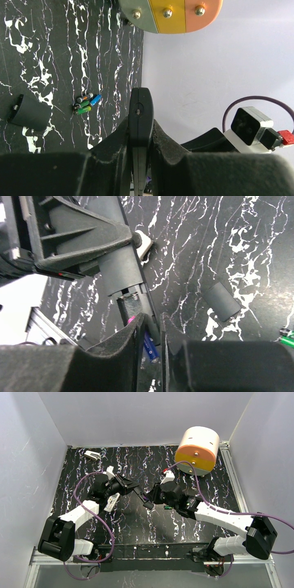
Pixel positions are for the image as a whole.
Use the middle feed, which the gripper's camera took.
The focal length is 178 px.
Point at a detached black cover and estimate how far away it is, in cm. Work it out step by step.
Pixel: (222, 301)
Endpoints: (211, 287), (232, 315)
Span in the image = √((232 − 211)² + (315 − 287)²) = 35 px
True span ≈ 5.6 cm
Depth = focal length × true span ÷ span in the image = 178 × 5.6 ÷ 35 = 28.5 cm
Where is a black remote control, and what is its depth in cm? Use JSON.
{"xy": [120, 269], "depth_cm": 15.7}
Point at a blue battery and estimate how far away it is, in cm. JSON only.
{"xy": [150, 349], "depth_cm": 13.9}
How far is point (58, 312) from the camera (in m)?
0.543
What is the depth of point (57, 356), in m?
0.036
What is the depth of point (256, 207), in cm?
27.5
